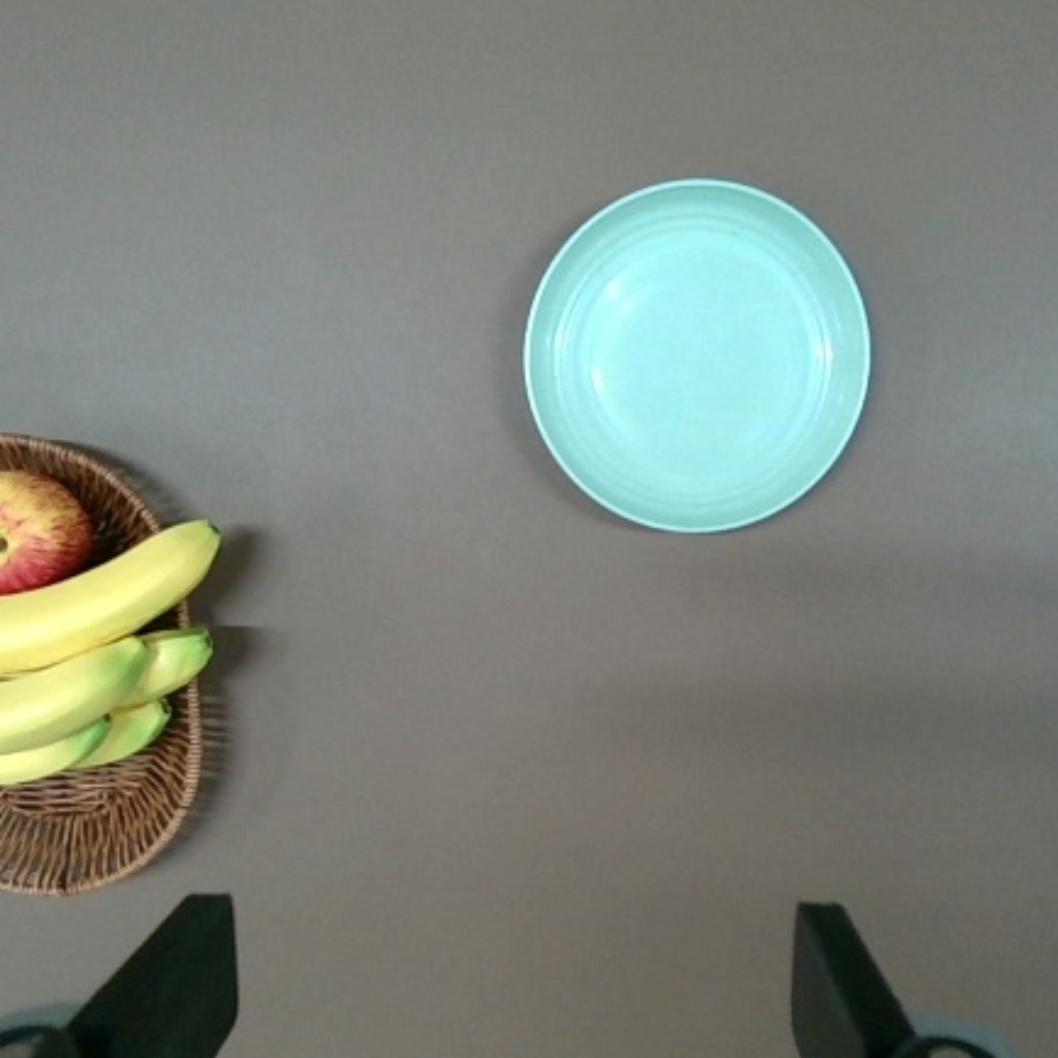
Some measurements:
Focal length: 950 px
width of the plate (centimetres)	20
